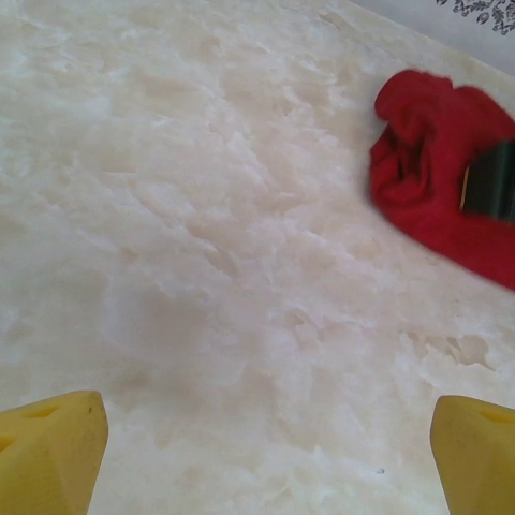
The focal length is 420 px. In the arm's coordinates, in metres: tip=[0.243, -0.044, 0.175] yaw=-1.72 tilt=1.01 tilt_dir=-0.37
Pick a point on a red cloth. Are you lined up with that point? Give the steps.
Red cloth: at (441, 123)
Going straight down, the gripper lands at: (169, 464)
Error right in the image ≈ 0.181 m
Error up in the image ≈ 0.251 m
Image right, in the arm's axes = (cos(yaw), sin(yaw)) = (cos(-1.72), sin(-1.72)) = (-0.149, -0.989)
Image up, in the arm's axes = (-sin(yaw), cos(yaw)) = (0.989, -0.149)
Move = error right * image right + error up * image up = 0.181 * (-0.149, -0.989) + 0.251 * (0.989, -0.149) = (0.221, -0.216) m
Goal = tip + move = (0.243, -0.044) + (0.221, -0.216) = (0.464, -0.260) m
Length of the move = sqrt(0.221^2 + (-0.216)^2) = 0.309 m
Lined up (within 0.02 m)? 0.309 >= 0.02, so no
